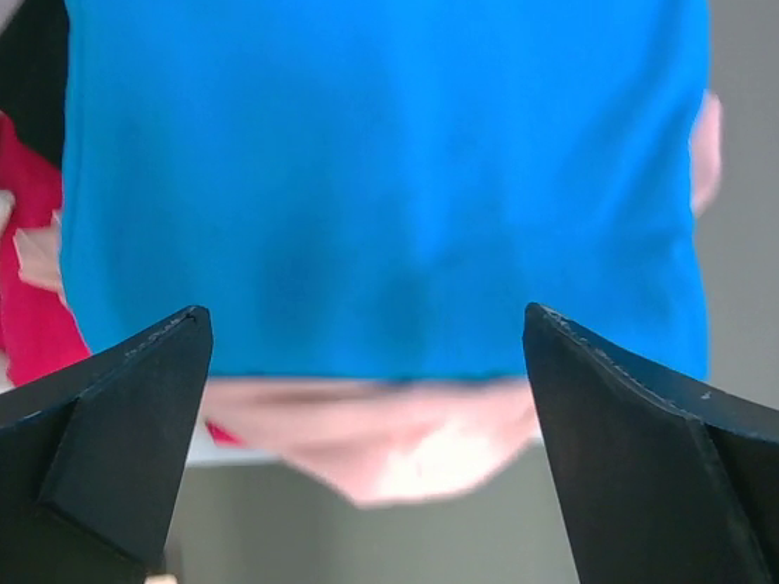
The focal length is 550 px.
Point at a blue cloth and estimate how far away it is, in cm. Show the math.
Location: (364, 132)
Edges: (66, 144), (686, 144)
Size in pixels = 686 − 66 = 620 px
Real size ≈ 23.0 cm
Distance = focal length × real size ÷ size in pixels = 550 × 23.0 ÷ 620 = 20.4 cm
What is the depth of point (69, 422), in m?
0.080
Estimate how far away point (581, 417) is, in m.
0.107
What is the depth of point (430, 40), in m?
0.199
